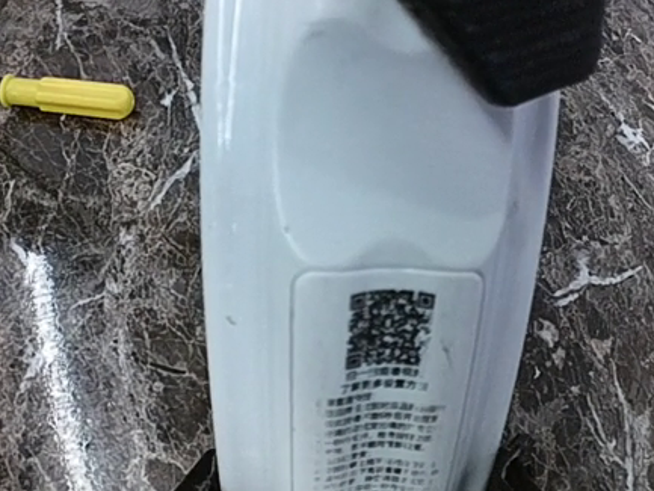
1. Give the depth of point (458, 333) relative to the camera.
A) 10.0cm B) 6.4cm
B
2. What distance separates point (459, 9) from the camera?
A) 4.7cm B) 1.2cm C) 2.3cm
A
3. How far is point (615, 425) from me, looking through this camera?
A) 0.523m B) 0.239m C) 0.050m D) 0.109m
B
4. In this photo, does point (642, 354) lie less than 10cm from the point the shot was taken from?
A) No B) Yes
A
